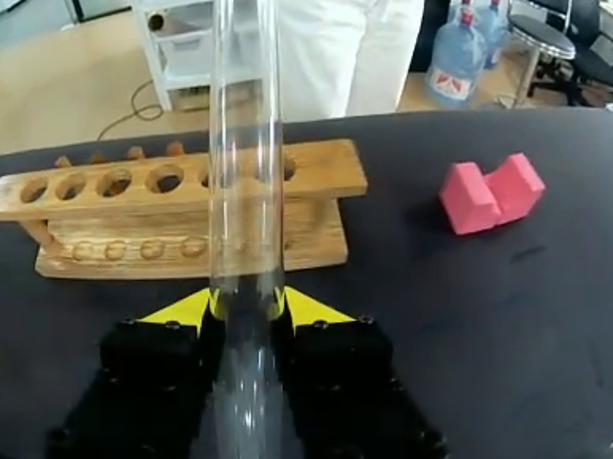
is the pink notched foam block seen at (485,194) more distant from the lens than the spot at (300,186) Answer: Yes.
Let me check the distance from the spot at (23,331) to the pink notched foam block seen at (485,194). [inches] Answer: 14.5 in.
What's the spatial distance between the spot at (143,111) and the spot at (348,213)? [inches] Answer: 63.9 in.
